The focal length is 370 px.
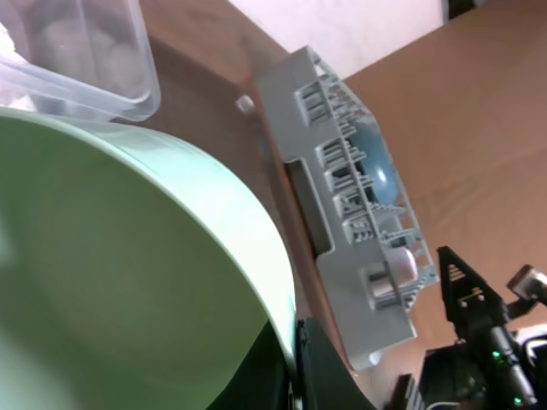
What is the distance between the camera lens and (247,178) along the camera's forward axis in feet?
1.516

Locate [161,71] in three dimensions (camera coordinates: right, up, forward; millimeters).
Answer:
(-117, 140, 391)

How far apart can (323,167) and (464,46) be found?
72.1cm

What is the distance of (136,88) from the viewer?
0.183 m

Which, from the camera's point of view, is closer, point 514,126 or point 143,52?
point 143,52

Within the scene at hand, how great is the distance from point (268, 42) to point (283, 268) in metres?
0.746

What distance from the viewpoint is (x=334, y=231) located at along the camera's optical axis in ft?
1.737

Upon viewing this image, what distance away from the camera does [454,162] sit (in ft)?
3.217

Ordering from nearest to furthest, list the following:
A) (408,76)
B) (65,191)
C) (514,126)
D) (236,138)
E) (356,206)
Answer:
(65,191) → (236,138) → (356,206) → (514,126) → (408,76)

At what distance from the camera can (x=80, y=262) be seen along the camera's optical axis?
132mm

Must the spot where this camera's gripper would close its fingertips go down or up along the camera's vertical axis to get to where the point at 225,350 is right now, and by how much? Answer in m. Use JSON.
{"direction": "down", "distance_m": 0.018}

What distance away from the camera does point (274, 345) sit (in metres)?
0.075

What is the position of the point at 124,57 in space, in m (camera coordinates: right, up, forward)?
(-0.075, 0.075, 0.190)

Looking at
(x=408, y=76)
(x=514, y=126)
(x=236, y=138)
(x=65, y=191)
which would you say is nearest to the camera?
(x=65, y=191)

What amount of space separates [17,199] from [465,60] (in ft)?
3.641

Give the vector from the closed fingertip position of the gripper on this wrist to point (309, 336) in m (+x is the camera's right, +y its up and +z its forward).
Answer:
(0.004, 0.006, -0.017)

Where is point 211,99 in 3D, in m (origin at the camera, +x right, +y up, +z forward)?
(-0.076, 0.130, 0.460)

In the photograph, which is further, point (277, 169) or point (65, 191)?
point (277, 169)

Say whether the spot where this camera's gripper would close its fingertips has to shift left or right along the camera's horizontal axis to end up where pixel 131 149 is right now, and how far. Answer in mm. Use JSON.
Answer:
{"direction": "left", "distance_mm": 32}

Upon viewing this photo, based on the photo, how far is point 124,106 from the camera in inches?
6.56

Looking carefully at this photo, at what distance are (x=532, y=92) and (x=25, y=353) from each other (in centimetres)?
112.3

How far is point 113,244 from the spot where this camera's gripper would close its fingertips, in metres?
0.070

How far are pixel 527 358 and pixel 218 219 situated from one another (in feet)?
1.734

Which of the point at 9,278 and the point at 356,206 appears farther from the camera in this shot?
the point at 356,206

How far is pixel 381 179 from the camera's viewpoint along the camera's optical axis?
719 millimetres

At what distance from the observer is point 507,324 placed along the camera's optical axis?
1.540 feet

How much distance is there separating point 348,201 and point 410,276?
0.547 ft
